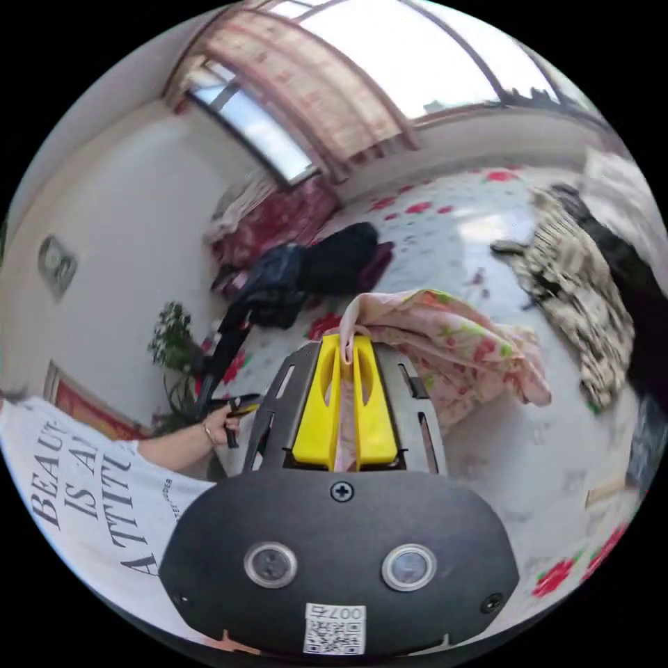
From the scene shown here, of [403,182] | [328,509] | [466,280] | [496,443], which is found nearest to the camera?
[328,509]

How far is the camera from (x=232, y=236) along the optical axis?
110.9 cm

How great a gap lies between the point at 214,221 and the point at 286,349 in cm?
140.0

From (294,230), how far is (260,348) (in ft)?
3.26

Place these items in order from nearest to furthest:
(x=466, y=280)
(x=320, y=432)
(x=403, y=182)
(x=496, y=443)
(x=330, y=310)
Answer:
(x=320, y=432) → (x=496, y=443) → (x=466, y=280) → (x=330, y=310) → (x=403, y=182)

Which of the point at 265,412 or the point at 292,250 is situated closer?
the point at 265,412

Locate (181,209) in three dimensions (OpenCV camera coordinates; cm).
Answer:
(-122.8, -105.6, 105.8)

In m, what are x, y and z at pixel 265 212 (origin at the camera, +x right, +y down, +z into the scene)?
(-0.489, -0.906, 1.157)

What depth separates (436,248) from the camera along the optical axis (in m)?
0.53

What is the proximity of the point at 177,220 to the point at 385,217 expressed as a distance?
1541mm

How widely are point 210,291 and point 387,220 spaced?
1364 mm

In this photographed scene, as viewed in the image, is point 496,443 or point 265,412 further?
point 496,443

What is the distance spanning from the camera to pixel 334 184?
1254 millimetres

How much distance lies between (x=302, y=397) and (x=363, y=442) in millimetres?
31

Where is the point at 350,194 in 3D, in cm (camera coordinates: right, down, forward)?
(12.5, -119.6, 133.5)

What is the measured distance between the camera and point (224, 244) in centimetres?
119.6

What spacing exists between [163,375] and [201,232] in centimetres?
114.6

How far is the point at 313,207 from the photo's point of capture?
1.36 metres

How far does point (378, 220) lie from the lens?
904 millimetres

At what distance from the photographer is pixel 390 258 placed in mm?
634

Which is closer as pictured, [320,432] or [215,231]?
[320,432]

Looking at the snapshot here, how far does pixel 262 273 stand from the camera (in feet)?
2.39

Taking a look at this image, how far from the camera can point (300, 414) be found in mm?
72
